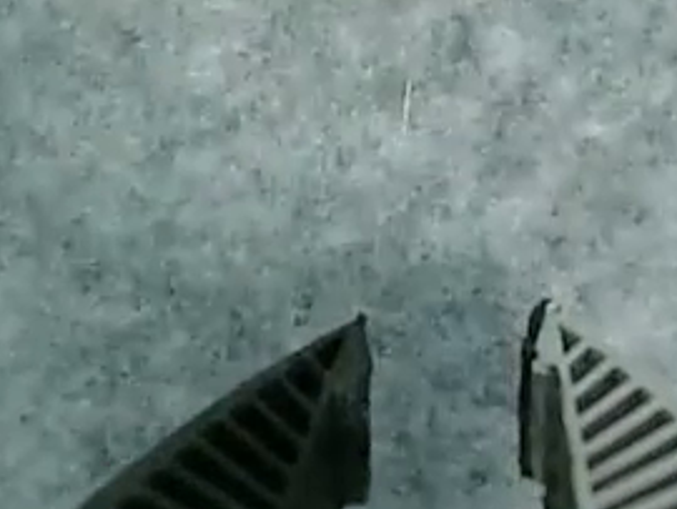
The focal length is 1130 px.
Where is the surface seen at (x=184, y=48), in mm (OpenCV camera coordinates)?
(-18, -25, 136)

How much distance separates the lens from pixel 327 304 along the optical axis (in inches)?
5.15

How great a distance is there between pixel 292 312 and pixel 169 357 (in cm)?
1.6

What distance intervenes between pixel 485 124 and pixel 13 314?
0.203ft

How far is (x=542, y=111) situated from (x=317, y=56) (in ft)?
0.088

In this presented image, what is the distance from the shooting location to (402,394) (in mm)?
129

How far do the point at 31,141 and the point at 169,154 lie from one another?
0.018m

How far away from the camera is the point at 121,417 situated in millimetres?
137

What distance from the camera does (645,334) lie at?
12.2 cm

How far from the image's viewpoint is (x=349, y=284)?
130 millimetres

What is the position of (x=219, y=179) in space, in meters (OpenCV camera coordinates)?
(-0.014, -0.009, 0.135)

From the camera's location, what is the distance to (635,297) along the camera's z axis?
0.122m

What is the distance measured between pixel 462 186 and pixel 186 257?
34mm

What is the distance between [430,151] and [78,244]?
44 millimetres

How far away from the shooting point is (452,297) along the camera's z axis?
12.7cm

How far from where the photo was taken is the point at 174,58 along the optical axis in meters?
0.136

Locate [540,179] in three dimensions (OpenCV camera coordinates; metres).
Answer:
(0.023, -0.008, 0.125)

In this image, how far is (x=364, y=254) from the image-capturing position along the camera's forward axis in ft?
0.423
